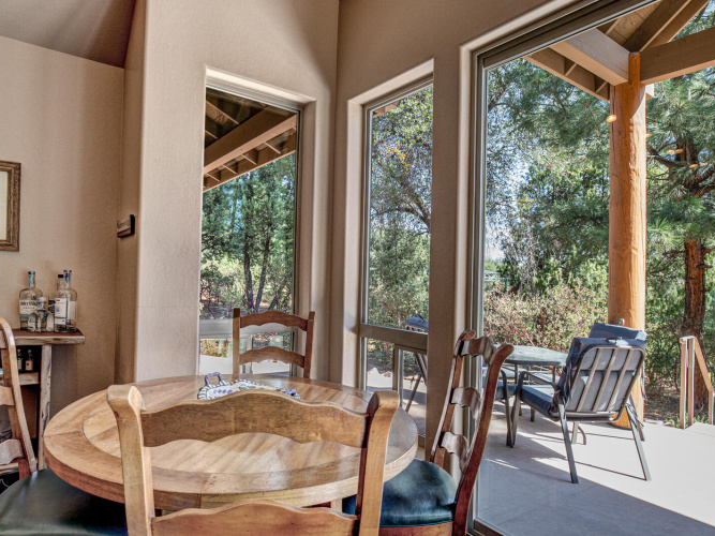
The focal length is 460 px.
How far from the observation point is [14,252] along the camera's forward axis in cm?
258

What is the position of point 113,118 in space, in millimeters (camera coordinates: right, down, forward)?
(-1618, -988, 2926)

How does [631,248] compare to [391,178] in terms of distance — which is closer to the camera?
[631,248]

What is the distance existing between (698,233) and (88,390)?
3.13m

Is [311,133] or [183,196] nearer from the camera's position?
[183,196]

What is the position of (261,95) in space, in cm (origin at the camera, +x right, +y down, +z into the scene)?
(-66, -116, 308)

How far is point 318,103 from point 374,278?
128 centimetres

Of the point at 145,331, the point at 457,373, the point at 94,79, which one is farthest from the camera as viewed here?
the point at 94,79

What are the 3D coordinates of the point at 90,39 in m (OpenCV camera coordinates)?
(-1.66, -1.42, 2.74)

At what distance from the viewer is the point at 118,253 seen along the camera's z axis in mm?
2884

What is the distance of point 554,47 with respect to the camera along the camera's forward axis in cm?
214

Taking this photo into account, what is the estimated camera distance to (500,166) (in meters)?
2.33

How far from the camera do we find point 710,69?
5.48 ft

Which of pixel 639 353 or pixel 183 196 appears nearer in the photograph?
pixel 639 353

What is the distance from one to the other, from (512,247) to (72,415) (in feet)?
6.31

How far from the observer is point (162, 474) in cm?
98

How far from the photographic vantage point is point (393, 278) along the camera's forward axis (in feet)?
9.70

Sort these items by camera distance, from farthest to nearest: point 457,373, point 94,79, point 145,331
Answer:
point 94,79 → point 145,331 → point 457,373

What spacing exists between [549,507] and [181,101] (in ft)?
8.91

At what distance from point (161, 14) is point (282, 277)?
5.64 ft

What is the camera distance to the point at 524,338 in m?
2.21

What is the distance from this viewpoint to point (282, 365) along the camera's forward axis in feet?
10.2

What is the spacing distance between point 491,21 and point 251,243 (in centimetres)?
185
